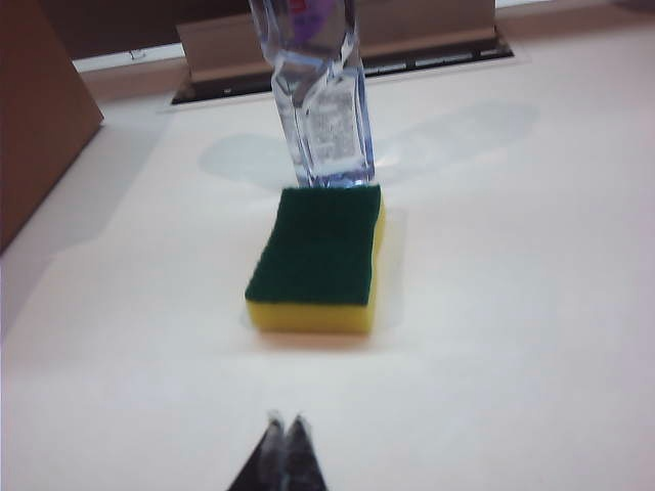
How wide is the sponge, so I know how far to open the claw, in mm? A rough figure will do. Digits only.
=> 67
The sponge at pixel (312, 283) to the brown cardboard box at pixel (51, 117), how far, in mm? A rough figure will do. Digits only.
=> 328
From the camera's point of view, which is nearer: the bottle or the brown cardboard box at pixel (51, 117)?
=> bottle
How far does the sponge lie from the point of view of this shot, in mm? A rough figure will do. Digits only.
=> 258
